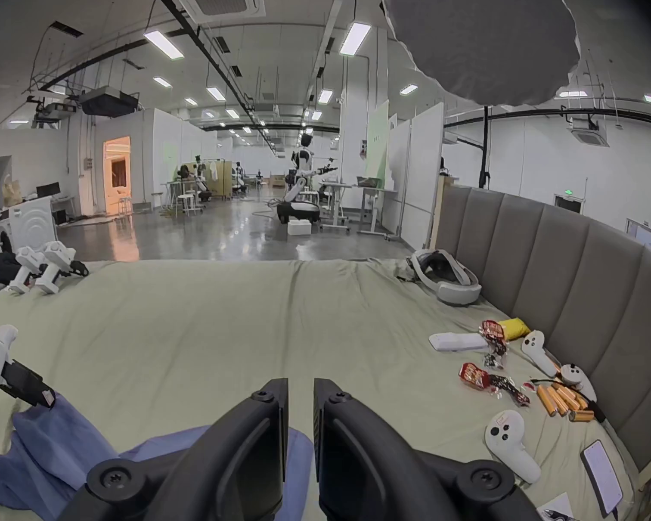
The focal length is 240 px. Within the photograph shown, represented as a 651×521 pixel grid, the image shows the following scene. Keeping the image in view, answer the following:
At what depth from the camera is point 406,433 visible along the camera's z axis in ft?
0.920

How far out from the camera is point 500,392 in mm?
344

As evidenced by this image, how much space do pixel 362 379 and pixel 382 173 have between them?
11.807 ft

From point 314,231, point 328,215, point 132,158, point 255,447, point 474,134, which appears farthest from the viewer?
point 474,134

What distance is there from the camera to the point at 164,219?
4.377m

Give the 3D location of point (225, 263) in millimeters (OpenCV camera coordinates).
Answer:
(-365, 7, 851)

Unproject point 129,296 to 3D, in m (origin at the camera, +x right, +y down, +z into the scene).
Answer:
(-0.562, 0.092, 0.549)

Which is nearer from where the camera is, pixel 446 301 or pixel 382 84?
pixel 446 301

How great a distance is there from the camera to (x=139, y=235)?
335.9 centimetres

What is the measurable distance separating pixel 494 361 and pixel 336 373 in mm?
346

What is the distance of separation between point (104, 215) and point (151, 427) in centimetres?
732.5

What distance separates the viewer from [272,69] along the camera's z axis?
18.664 feet

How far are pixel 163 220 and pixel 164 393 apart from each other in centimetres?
525.7

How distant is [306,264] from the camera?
89.7 centimetres

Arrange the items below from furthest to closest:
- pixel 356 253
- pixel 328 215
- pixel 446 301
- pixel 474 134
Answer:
pixel 474 134, pixel 328 215, pixel 356 253, pixel 446 301

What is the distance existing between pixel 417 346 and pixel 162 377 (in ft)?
1.628

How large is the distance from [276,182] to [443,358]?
22.056 ft

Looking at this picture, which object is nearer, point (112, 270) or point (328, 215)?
point (112, 270)

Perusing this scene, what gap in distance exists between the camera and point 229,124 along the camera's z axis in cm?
616.4

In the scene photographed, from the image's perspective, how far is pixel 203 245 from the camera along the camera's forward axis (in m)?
2.951

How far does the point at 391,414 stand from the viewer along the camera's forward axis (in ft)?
1.026

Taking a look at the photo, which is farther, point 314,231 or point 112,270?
point 314,231

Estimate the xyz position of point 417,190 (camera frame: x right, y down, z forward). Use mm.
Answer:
(1152, -875, 2865)
